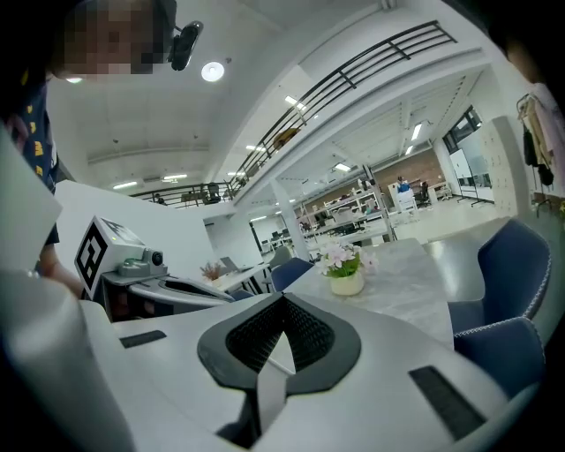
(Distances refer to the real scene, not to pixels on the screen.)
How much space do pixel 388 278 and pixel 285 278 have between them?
1.763 ft

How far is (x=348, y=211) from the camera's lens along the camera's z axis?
90.05 inches

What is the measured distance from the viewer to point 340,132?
6.693 ft

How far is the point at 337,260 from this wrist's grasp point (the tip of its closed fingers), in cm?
33.4

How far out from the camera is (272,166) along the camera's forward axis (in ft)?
10.003

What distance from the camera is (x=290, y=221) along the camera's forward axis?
3222 mm

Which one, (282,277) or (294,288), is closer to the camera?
(294,288)

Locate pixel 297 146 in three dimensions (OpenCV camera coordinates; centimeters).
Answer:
(25.6, -172.1, 249.5)

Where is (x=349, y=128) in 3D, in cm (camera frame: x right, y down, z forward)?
(116.6, -183.0, 194.6)

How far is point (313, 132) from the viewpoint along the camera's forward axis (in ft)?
7.173

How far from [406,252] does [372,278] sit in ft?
0.698

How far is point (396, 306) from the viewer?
241 mm

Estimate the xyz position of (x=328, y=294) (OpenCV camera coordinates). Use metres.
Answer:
(0.158, 0.232, 0.439)

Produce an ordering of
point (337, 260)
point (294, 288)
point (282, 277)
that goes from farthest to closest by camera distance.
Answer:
point (282, 277) > point (294, 288) > point (337, 260)

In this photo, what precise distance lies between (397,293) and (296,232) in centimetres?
293.3

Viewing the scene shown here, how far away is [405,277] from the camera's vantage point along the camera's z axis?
31.7 centimetres

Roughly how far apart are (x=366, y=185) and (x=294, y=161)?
5.059ft

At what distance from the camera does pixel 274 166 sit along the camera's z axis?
10.028 ft

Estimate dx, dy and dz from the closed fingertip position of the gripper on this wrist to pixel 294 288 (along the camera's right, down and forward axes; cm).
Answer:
(5.3, 22.3, 49.1)

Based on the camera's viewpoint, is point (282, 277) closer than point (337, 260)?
No

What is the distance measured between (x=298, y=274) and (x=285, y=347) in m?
0.543

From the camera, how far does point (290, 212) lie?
3193 mm

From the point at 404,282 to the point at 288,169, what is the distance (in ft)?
10.535

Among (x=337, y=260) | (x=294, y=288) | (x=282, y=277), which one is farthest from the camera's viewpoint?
(x=282, y=277)
